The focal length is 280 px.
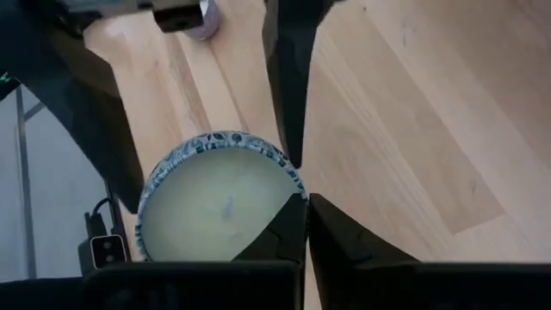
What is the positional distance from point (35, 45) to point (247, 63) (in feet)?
0.98

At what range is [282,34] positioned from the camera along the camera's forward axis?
0.338 feet

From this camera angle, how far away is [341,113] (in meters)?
0.31

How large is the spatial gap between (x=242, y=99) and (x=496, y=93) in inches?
10.68

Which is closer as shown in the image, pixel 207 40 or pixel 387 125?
pixel 387 125

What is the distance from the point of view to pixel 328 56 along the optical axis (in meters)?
0.33

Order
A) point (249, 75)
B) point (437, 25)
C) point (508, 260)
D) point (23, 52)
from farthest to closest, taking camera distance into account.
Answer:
1. point (249, 75)
2. point (437, 25)
3. point (508, 260)
4. point (23, 52)

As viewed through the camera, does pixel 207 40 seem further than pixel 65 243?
No

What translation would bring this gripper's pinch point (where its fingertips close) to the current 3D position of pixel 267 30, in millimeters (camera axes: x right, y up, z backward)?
(-15, 75, -16)

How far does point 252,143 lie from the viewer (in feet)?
0.34

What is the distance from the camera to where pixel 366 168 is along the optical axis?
0.947ft

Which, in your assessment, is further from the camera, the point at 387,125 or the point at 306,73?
the point at 387,125

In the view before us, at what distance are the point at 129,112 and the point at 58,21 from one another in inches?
14.57

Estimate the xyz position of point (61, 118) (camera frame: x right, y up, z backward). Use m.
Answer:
(-0.075, 0.013, -0.096)

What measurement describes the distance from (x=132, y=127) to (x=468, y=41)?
1.472ft

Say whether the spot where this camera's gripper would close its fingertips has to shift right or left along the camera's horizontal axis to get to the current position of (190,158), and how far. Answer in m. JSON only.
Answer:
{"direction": "left", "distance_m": 0.041}

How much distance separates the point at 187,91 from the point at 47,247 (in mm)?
2051

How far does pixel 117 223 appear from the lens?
15.86 inches

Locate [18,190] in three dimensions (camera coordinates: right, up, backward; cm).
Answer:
(-188.2, -25.5, -200.7)

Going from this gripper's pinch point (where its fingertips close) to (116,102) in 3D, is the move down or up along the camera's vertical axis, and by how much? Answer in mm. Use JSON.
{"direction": "up", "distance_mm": 43}

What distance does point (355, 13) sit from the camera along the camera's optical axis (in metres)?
0.33

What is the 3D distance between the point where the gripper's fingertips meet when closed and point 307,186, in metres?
0.20

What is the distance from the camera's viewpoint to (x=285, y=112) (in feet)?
0.36

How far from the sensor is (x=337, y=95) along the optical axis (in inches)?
12.42

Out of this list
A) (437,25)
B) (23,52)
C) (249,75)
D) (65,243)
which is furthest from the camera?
(65,243)

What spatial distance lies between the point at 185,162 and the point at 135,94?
40.4cm

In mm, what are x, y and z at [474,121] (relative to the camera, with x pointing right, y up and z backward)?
(187, 32, -260)
